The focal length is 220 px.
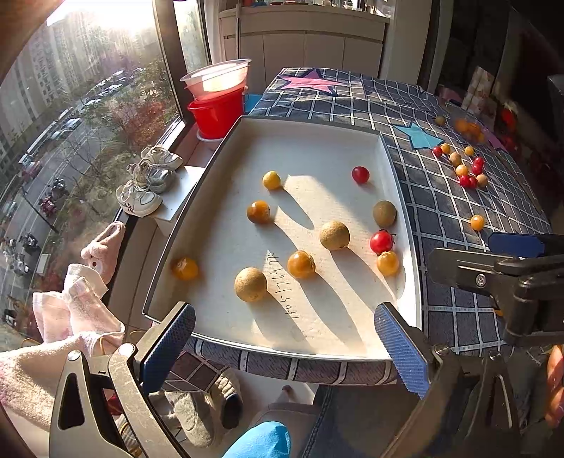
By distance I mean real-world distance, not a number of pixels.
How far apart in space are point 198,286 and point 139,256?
793 millimetres

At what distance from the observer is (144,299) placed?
2.368ft

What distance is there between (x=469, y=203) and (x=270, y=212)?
0.994 feet

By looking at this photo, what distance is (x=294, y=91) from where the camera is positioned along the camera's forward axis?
41.3cm

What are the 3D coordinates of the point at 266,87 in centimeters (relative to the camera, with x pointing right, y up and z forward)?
(-13.7, 120.0, 138.8)

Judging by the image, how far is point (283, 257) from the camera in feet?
0.640

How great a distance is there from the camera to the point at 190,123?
3.676 feet

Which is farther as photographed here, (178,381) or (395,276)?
(178,381)

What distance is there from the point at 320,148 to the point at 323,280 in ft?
0.639

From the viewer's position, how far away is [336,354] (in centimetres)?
15.1

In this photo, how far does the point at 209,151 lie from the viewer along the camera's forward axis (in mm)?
1182

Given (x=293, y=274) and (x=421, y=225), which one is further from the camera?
(x=421, y=225)

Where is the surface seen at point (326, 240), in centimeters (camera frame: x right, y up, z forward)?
(3.6, 0.0, 18.2)

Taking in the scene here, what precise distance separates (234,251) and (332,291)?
0.095m

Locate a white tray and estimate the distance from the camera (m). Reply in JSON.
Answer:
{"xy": [226, 148], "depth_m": 0.249}

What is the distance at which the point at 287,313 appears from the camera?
168 mm

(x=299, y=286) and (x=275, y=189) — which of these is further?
(x=275, y=189)

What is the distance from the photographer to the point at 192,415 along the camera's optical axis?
0.932ft
